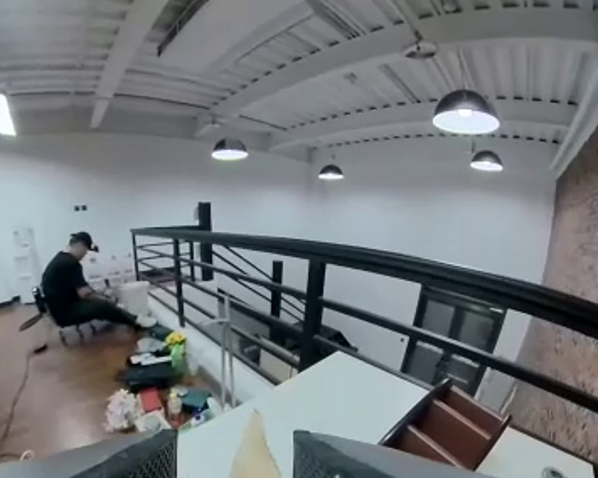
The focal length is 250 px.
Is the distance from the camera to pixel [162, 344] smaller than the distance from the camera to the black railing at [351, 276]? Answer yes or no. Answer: yes
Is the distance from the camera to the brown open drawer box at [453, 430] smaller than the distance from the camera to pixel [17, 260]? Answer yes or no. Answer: yes
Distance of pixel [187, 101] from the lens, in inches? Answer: Somewhere near 154.5 inches.
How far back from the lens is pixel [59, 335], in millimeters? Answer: Approximately 1738 millimeters.
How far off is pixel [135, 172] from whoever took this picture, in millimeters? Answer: Looks like 3874 millimeters.
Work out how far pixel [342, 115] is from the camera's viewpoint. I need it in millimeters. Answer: Approximately 4829 millimeters.
